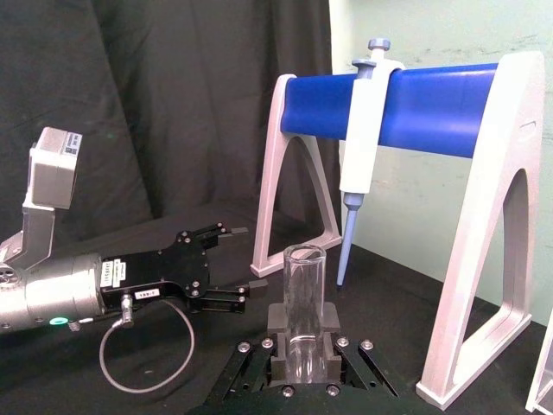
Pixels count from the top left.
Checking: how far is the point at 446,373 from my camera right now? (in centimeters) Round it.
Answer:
around 28 cm
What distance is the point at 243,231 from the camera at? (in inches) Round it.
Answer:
around 15 in
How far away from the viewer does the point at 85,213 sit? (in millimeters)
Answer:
around 665 mm
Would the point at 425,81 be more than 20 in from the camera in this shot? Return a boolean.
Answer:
false
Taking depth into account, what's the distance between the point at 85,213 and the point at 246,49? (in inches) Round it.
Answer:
around 19 in
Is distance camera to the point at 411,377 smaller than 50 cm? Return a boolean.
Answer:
true
